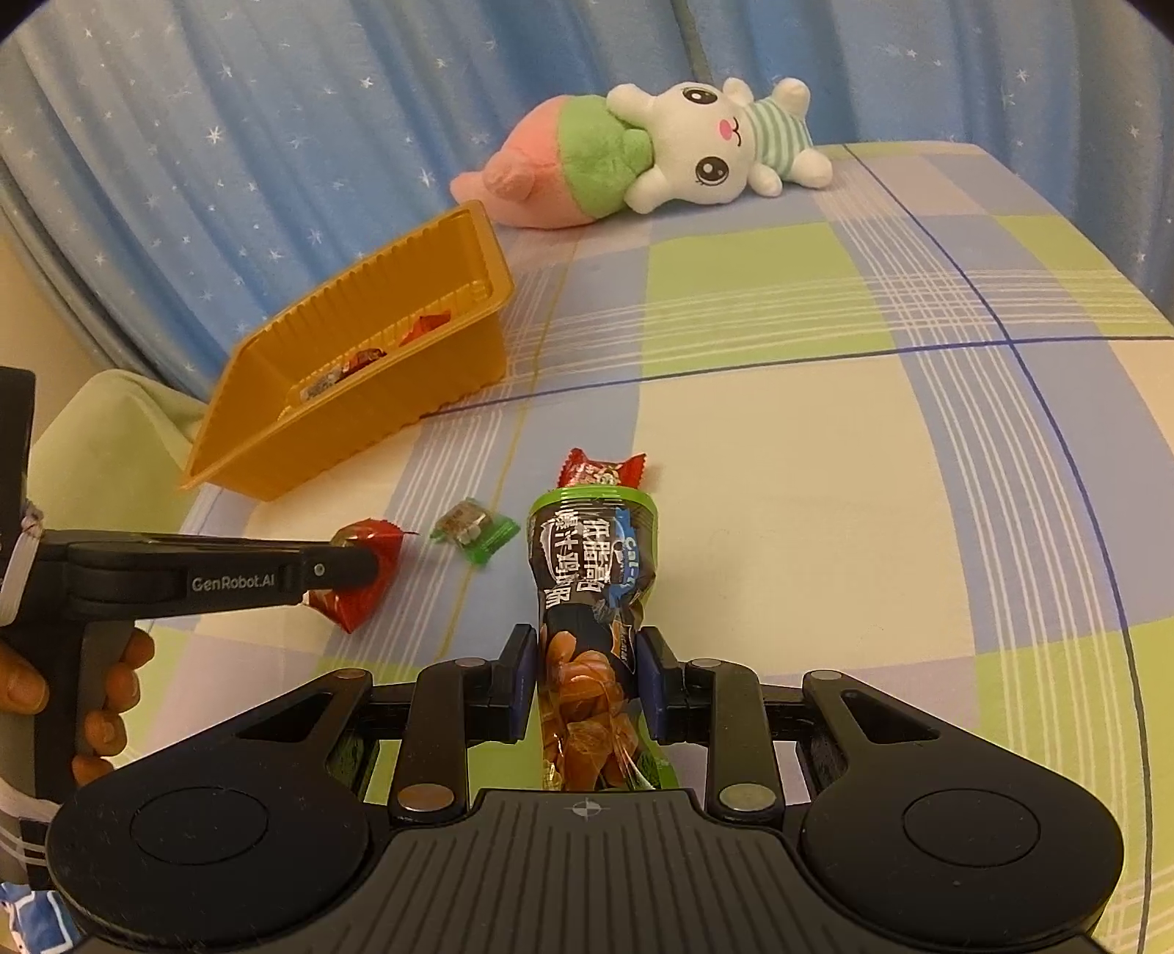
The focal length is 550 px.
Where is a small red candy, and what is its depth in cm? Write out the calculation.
Location: (580, 468)
Opposite edges: (562, 467), (644, 468)
Size in pixels = sqrt((644 - 562)^2 + (468 - 467)^2) = 82 px
Real size: about 3.8 cm
Depth = focal length * real size / size in pixels = 550 * 3.8 / 82 = 25.5 cm
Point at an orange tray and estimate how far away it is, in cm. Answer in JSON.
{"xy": [263, 442], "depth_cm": 30.5}
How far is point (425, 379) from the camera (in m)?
0.333
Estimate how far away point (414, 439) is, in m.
0.354
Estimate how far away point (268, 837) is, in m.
0.044
